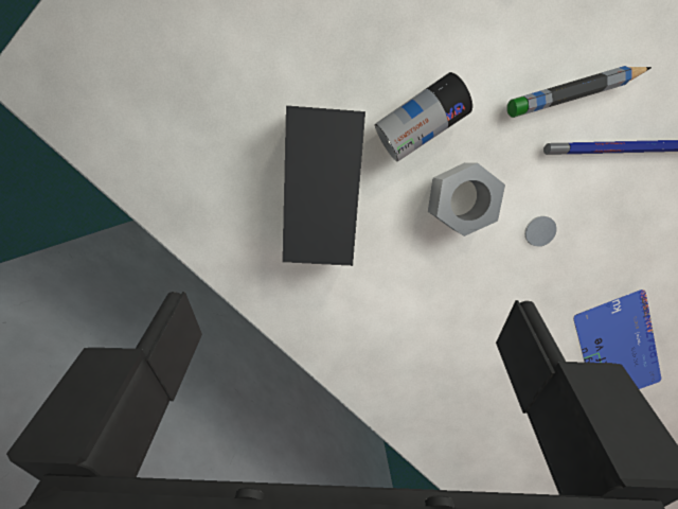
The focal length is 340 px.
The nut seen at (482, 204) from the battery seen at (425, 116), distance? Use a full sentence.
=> Measured point to point, the nut seen at (482, 204) and the battery seen at (425, 116) are 6.9 cm apart.
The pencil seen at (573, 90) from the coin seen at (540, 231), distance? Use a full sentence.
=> Measured point to point, the pencil seen at (573, 90) and the coin seen at (540, 231) are 8.7 cm apart.
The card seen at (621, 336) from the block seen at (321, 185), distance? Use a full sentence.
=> Measured point to point, the card seen at (621, 336) and the block seen at (321, 185) are 25.5 cm apart.
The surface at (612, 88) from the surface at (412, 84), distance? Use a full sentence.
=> Measured point to point, the surface at (612, 88) and the surface at (412, 84) are 12.1 cm apart.
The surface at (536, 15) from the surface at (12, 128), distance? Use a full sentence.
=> Measured point to point, the surface at (536, 15) and the surface at (12, 128) are 133.6 cm apart.
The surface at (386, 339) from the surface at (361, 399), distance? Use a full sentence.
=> Measured point to point, the surface at (386, 339) and the surface at (361, 399) are 5.4 cm apart.
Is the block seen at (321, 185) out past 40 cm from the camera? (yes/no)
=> No.
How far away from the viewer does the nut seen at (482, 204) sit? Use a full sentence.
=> The nut seen at (482, 204) sits 21.7 cm from the camera.
